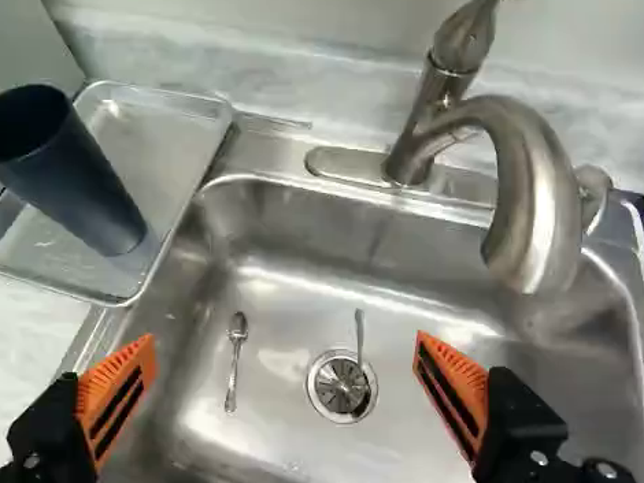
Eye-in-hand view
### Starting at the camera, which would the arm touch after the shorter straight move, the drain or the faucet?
The faucet.

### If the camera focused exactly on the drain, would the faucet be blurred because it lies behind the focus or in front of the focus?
In front of the focus.

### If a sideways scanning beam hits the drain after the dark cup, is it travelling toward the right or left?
Right.

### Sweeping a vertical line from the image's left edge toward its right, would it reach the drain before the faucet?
Yes.

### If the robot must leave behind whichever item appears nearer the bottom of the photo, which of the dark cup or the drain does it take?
The dark cup.

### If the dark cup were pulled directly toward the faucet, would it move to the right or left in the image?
Right.

